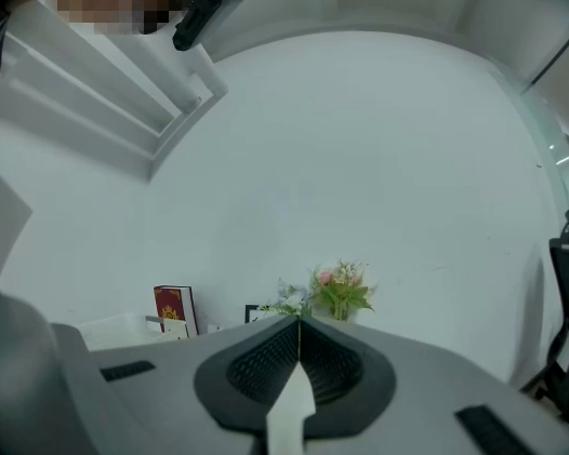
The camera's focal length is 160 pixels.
what is distance of the point at (x=342, y=91) to the camera
[A] 34.5 centimeters
[B] 57.2 centimeters
[C] 20.8 centimeters
[D] 12.6 centimeters

B

what is distance of the point at (x=360, y=160) to the camera
[A] 26.8 centimeters
[B] 50.8 centimeters
[C] 96.4 centimeters
[D] 182.9 centimeters

B

what is distance of the point at (x=329, y=374) to the camera
[A] 3.1 centimeters
[B] 6.7 centimeters
[C] 1.4 centimeters
[D] 0.7 centimeters

B

what is distance of the point at (x=431, y=182) to the camera
[A] 90.8 centimeters
[B] 43.4 centimeters

B

what is distance of the point at (x=200, y=255) to the camera
[A] 95.4 centimeters
[B] 61.0 centimeters

B

